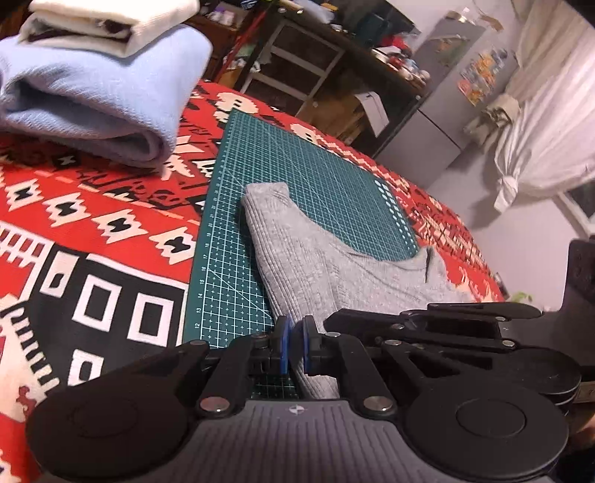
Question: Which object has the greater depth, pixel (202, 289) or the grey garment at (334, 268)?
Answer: The grey garment at (334, 268)

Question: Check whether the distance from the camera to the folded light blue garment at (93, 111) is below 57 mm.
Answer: Nope

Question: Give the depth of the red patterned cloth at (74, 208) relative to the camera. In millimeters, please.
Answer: 143 mm

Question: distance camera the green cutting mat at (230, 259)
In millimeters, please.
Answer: 192 mm

